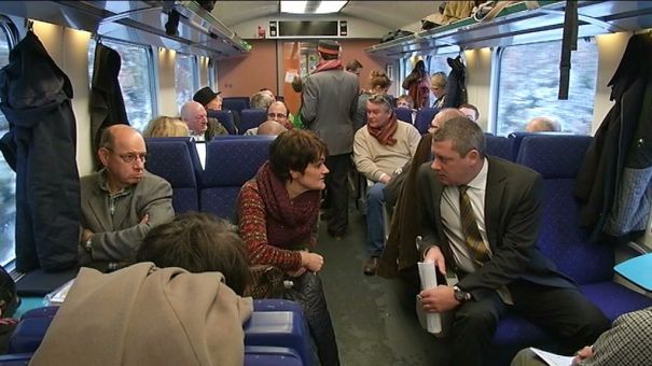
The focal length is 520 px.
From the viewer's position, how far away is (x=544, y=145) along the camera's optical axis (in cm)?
273

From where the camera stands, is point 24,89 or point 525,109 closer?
point 24,89

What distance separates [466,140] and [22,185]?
201 cm

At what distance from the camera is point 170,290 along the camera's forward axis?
93 centimetres

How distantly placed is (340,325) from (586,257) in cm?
142

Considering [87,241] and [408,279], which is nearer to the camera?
[87,241]

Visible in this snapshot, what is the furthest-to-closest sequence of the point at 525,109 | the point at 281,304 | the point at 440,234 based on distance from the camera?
the point at 525,109
the point at 440,234
the point at 281,304

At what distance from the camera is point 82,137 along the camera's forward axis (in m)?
3.04

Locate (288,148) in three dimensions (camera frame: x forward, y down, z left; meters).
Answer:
(2.16, -0.15, 0.16)

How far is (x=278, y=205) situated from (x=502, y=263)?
3.34ft

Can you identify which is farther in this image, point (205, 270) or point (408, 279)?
point (408, 279)

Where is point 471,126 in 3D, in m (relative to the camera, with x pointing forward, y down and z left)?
(2.34, -0.25, -0.65)

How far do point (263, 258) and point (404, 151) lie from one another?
8.14 feet

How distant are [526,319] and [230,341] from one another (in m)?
1.79

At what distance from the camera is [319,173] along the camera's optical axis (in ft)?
7.18

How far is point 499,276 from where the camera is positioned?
7.50 feet

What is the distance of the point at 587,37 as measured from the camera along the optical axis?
3299 millimetres

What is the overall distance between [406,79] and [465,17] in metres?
4.48

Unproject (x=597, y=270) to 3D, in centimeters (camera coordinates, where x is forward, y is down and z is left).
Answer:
(277, 47, -145)

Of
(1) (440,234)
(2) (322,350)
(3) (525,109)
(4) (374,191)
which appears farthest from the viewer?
(3) (525,109)

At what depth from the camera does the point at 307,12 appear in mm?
1120

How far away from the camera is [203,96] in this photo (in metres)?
5.66

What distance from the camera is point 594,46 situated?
11.9 feet
